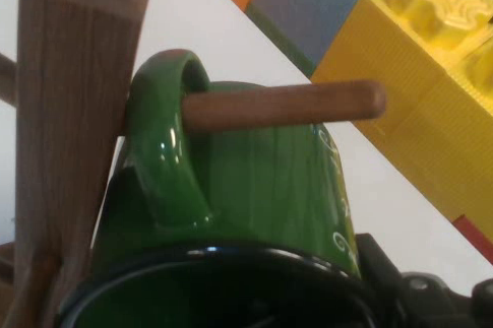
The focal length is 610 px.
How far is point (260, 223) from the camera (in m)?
0.137
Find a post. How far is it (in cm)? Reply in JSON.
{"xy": [76, 96], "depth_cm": 13.1}
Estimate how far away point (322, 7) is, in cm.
90.1
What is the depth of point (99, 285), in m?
0.138
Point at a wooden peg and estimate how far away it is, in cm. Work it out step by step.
Location: (290, 105)
Opposite edges: (182, 113), (386, 97)
Apparent span = sqrt((386 - 182)^2 + (113 - 97)^2) = 205 px
Actual span: about 4.6 cm
Distance = focal length * actual span / apparent span = 610 * 4.6 / 205 = 13.7 cm
